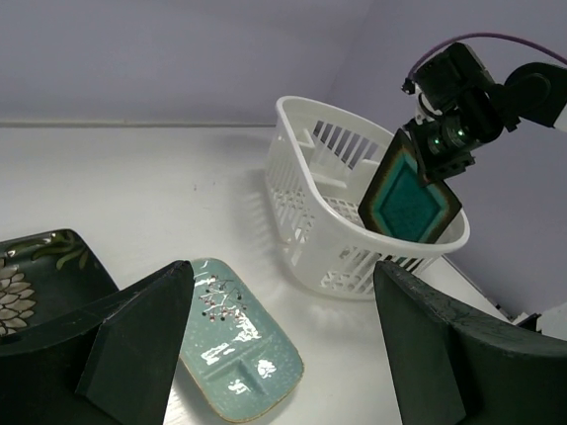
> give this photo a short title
dishes and a white basket on a table
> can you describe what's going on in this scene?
a white slotted plastic basket sits on a white table, and a black robot gripper on the right is holding a dark square dish with a teal centre in it. closer to the camera there's a pale blue-green dish with a small floral pattern, and a dark dish with a flower design on the left. two black gripper fingers show at the bottom of the view.
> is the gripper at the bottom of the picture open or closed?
it's open, with a wide gap between its two black fingers.
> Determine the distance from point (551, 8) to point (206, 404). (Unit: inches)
33.5
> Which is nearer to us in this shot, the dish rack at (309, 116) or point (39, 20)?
point (39, 20)
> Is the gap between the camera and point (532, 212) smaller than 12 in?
No
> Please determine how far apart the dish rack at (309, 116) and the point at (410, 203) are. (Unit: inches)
10.6
